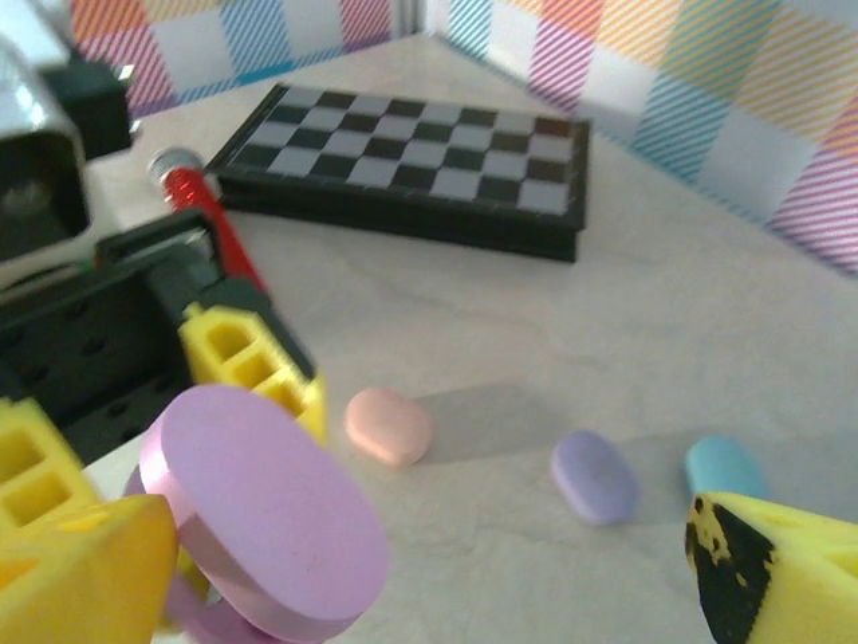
Input: If you use the purple case near (594,476) as a reference, is the pink case near (278,526) on the left or the right in the photo?
1. right 2. left
Output: 2
Input: Can you tell whether the purple case near (594,476) is farther from the camera or closer to it than the pink case near (278,526)?
1. farther 2. closer
Output: 1
Input: Does the purple case near (594,476) exceed the width that fits between gripper fingers opened to 82 mm?
1. No 2. Yes
Output: 1
